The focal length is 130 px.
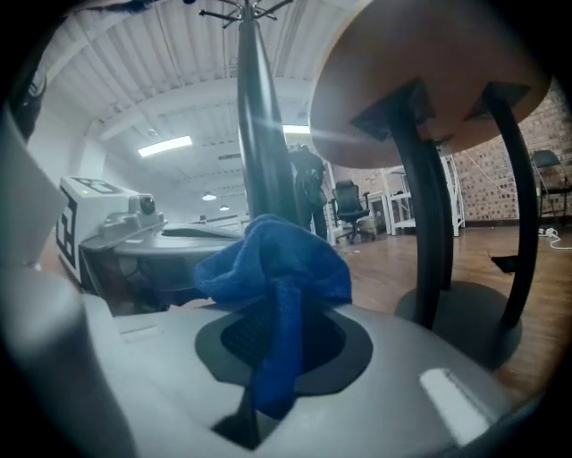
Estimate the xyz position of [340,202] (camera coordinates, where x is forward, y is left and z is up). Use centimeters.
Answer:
(246.2, -98.8, 46.4)

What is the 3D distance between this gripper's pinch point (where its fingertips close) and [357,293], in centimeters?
78.1

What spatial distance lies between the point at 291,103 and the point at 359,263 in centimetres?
318.8

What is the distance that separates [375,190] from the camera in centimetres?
273.1

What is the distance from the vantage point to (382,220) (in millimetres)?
2673

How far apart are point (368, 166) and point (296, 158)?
1288 mm

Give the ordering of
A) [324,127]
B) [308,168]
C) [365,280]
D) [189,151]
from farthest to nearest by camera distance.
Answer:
1. [189,151]
2. [308,168]
3. [365,280]
4. [324,127]

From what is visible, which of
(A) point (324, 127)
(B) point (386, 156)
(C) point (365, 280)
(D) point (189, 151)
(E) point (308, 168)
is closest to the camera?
(A) point (324, 127)

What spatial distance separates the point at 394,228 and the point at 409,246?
759 millimetres

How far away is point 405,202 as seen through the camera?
6.630 ft

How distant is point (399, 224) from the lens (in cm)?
177.3

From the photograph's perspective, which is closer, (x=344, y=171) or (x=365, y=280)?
(x=365, y=280)

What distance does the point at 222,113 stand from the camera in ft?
7.01

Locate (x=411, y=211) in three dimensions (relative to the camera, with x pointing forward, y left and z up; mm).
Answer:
(1938, -2210, 277)

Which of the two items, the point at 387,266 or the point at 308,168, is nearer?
the point at 387,266

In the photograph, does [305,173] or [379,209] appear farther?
[379,209]

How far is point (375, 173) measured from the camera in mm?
2609

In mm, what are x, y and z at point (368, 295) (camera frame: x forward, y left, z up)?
(637, -439, -380)

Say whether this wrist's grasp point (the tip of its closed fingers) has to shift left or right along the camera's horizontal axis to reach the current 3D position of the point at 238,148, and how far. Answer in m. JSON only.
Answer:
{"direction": "left", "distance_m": 1.509}

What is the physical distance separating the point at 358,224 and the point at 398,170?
1208mm

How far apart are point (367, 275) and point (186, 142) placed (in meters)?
3.41

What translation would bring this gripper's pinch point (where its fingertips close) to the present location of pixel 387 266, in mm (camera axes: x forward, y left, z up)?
(826, -804, -266)

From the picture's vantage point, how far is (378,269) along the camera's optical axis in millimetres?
923

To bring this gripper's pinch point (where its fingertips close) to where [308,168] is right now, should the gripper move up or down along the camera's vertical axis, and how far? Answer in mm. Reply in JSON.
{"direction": "up", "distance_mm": 828}

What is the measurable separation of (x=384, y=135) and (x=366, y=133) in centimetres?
8.4

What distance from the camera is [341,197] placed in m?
2.48

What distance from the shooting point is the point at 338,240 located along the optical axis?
250.5 centimetres
